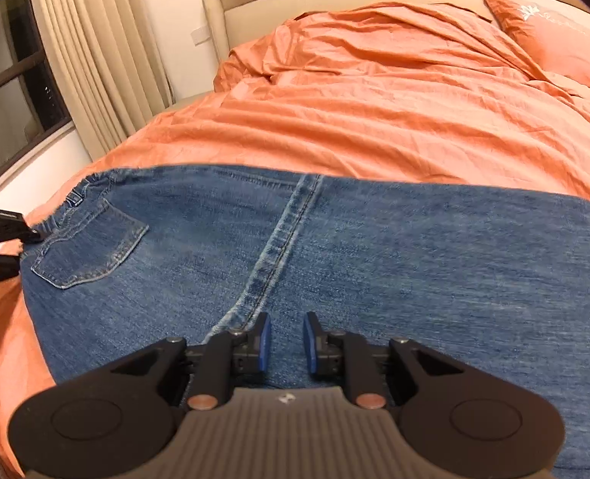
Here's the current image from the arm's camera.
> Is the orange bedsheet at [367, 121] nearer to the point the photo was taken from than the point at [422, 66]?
yes
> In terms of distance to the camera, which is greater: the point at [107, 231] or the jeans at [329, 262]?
the point at [107, 231]
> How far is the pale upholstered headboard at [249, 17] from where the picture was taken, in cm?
approx. 92.1cm
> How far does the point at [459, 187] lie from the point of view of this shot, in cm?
approx. 20.5cm
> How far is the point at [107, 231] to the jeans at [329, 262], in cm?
approx. 23.6cm
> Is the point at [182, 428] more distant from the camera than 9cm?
no
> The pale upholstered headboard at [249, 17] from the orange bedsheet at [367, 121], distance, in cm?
approx. 102.9cm
